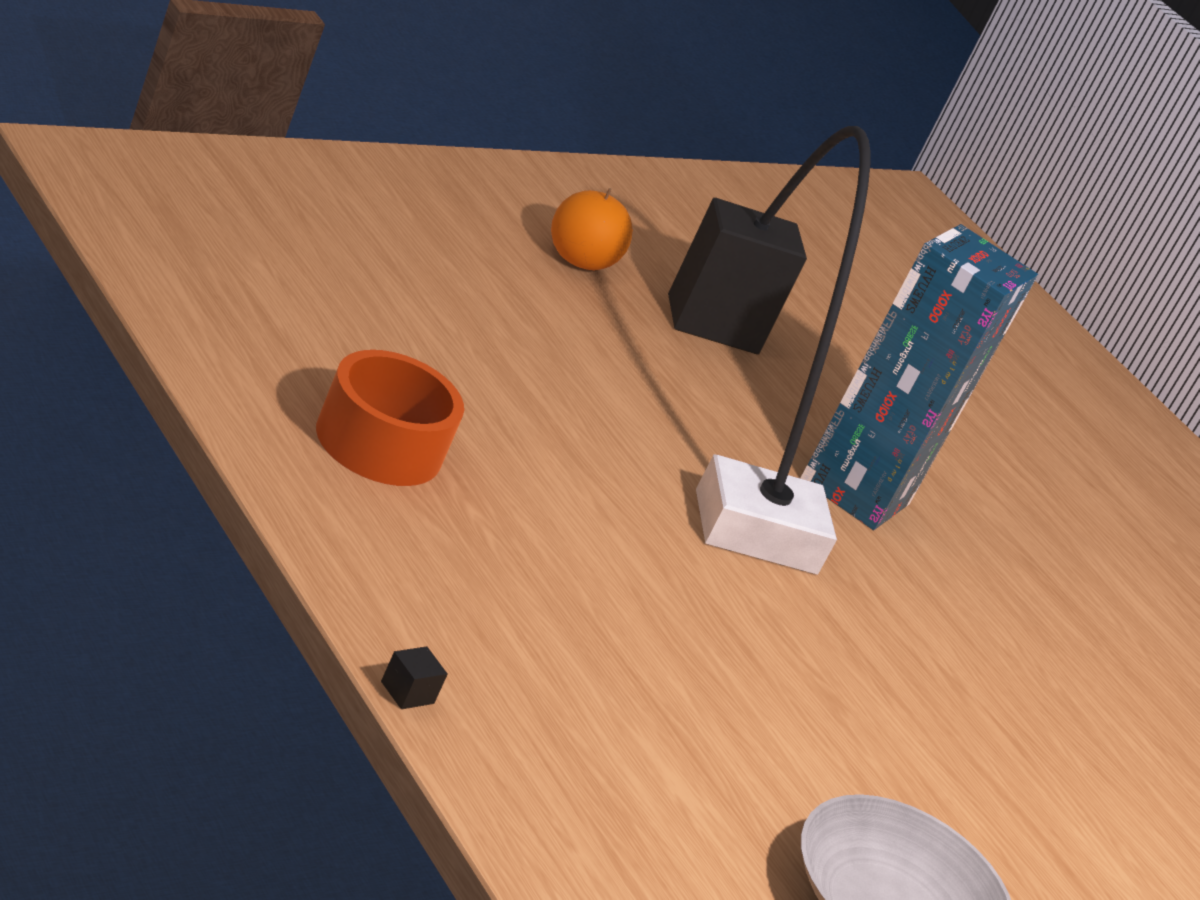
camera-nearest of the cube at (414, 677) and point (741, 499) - The cube at (414, 677)
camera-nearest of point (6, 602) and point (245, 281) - Point (245, 281)
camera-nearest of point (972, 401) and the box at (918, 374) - The box at (918, 374)
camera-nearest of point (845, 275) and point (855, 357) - Point (845, 275)
